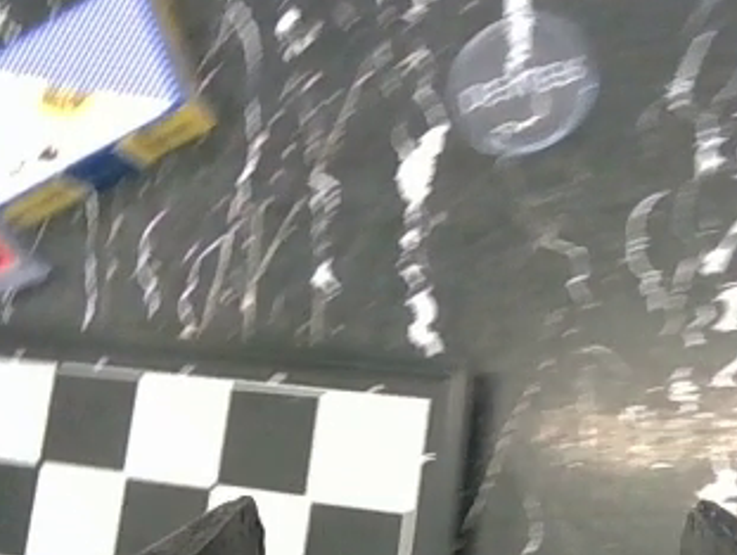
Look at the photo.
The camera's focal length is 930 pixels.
**Question:** The spot at (174, 43) or the spot at (486, 470): which one is nearer the camera?
**Answer:** The spot at (486, 470), it seems.

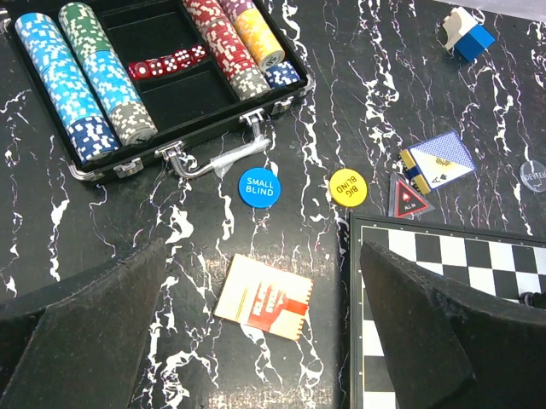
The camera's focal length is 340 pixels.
**Question:** The spot at (97, 135) or the spot at (160, 48): which one is nearer the camera?
**Answer:** The spot at (97, 135), it seems.

